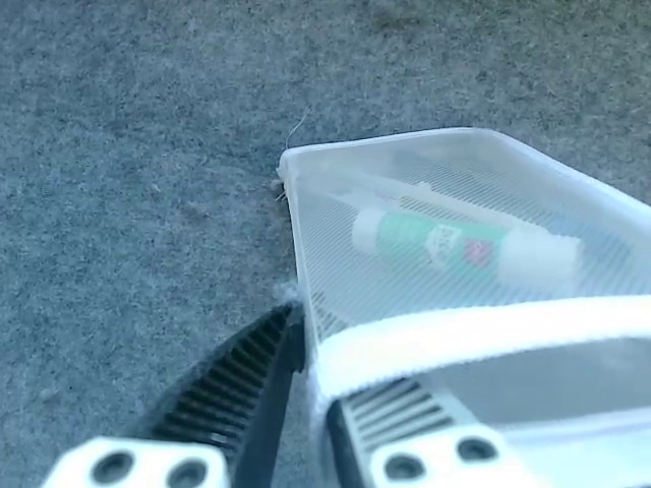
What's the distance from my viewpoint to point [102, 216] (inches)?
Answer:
About 11.8 inches.
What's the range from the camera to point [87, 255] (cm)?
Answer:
About 29.4 centimetres.
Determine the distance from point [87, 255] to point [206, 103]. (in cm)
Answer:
About 12.6 centimetres.
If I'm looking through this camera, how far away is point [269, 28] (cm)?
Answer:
About 31.9 centimetres.
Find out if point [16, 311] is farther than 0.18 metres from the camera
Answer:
Yes.
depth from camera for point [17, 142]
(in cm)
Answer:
About 31.1 centimetres.
